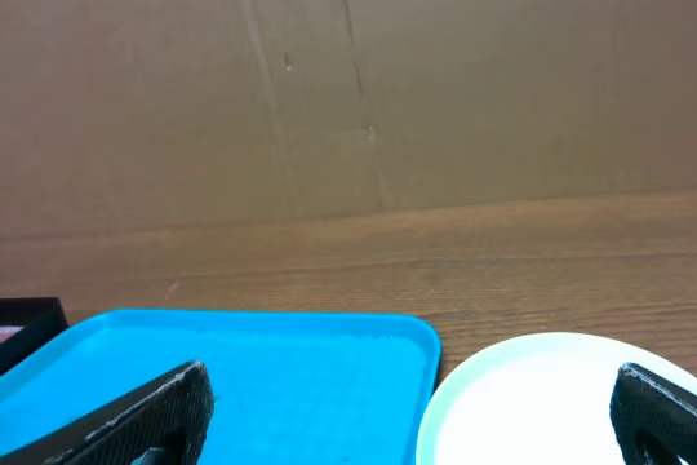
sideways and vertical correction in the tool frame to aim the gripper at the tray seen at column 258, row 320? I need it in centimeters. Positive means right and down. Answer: [-15.1, 18.2]
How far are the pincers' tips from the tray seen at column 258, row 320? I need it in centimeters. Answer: 35.7
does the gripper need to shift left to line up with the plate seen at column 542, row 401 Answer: nope
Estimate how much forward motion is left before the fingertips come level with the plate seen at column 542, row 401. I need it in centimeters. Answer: 14.0
